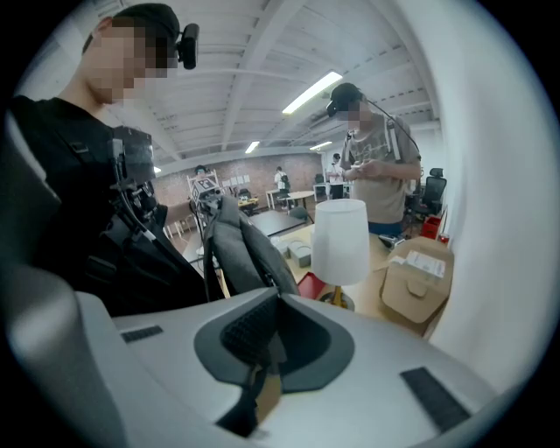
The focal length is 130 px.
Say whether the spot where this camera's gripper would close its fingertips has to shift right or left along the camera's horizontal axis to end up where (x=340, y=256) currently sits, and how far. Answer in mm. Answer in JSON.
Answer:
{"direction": "right", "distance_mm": 140}

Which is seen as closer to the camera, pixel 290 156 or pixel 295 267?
pixel 295 267

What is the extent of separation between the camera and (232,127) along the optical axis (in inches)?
106.13

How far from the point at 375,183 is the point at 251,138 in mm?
4469

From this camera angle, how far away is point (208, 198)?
0.44 meters

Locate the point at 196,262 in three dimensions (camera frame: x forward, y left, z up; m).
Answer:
(0.946, 0.674, -0.322)

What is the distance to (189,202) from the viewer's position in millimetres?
483

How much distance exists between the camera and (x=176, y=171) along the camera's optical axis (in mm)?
3668

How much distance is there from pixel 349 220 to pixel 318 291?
1.301 feet

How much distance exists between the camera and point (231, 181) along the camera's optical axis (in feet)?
15.00

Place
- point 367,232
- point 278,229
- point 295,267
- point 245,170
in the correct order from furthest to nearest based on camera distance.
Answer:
point 245,170 → point 278,229 → point 295,267 → point 367,232

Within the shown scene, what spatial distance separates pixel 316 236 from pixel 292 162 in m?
5.37

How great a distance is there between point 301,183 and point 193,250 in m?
4.91

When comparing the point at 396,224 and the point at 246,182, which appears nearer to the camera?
the point at 396,224

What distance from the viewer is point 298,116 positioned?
2847 mm

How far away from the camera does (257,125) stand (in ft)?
10.57

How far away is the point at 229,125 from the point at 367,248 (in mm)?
3580

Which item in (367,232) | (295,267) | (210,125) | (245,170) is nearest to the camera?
(367,232)

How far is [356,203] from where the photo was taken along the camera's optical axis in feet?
0.95

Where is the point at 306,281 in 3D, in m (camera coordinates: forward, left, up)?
(0.575, -0.126, -0.268)

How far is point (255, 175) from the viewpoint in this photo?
4.78 meters

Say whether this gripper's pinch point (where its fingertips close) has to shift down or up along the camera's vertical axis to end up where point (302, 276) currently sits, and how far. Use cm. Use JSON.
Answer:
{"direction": "down", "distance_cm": 20.7}

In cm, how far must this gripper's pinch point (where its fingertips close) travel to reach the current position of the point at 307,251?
62.3

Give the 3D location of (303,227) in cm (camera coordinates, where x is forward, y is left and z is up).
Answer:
(132.1, -24.0, -3.8)

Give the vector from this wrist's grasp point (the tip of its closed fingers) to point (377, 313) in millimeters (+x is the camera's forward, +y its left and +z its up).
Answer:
(232, -344, -258)

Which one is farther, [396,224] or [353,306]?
[396,224]

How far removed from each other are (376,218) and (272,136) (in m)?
4.31
